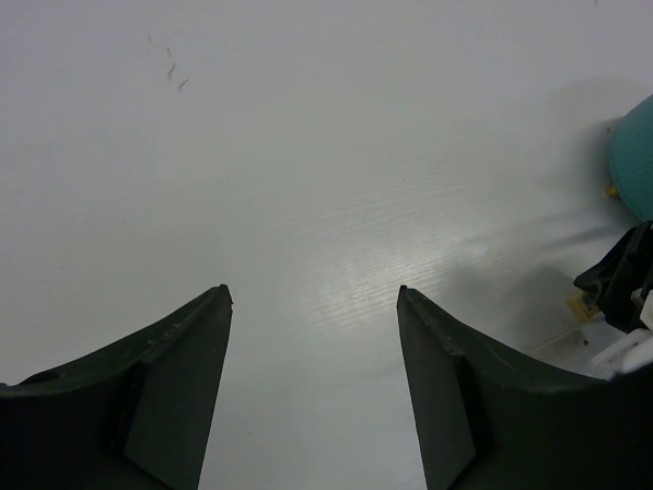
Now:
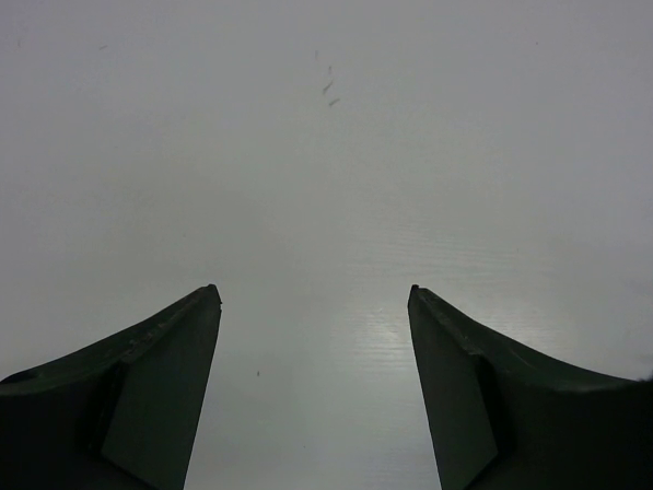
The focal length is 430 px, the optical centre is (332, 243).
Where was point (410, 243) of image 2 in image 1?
[299, 205]
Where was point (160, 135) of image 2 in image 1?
[1, 169]
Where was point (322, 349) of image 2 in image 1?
[240, 335]
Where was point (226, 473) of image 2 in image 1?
hidden
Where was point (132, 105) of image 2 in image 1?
out of view
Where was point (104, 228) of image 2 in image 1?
out of view
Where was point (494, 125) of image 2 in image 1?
[351, 64]
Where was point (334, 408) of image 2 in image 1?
[268, 387]
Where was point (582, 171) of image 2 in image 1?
[445, 87]
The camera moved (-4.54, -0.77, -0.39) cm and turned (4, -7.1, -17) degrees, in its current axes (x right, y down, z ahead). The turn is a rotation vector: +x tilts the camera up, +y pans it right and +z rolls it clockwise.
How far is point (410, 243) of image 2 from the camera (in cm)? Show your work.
Same point in image 1: (299, 205)
Lens distortion: small
Corrected for the turn = (299, 205) rotated by (-4, 7.1, 17) degrees = (360, 235)
Parallax in x = 360 - 410 = -50 px
Pixels from centre = 360 - 332 = 28 px
Depth = (focal length × move right - pixels from centre × move ahead) / parallax = (430 × (-4.54) - 28 × (-0.39)) / (-50) = (-1952.2 - (-10.92)) / (-50) = -1941.28 / (-50) = 38.8 cm
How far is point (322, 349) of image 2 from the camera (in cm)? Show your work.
Same point in image 1: (240, 335)
Lens distortion: small
Corrected for the turn = (240, 335) rotated by (-4, 7.1, 17) degrees = (266, 341)
Parallax in x = 266 - 322 = -56 px
Pixels from centre = 266 - 332 = -66 px
Depth = (focal length × move right - pixels from centre × move ahead) / parallax = (430 × (-4.54) - (-66) × (-0.39)) / (-56) = (-1952.2 - 25.74) / (-56) = -1977.94 / (-56) = 35.3 cm
